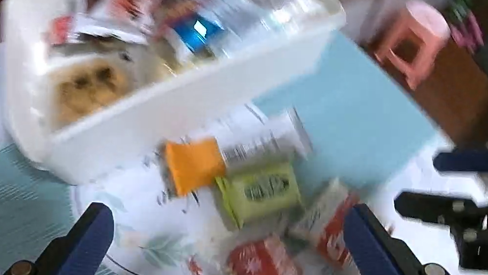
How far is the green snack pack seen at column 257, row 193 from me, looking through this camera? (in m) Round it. 0.24 m
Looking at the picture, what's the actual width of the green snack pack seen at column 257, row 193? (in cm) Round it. 4 cm
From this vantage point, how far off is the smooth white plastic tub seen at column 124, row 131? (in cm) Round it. 22 cm
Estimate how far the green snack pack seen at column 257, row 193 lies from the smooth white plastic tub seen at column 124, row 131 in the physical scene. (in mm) 116 mm
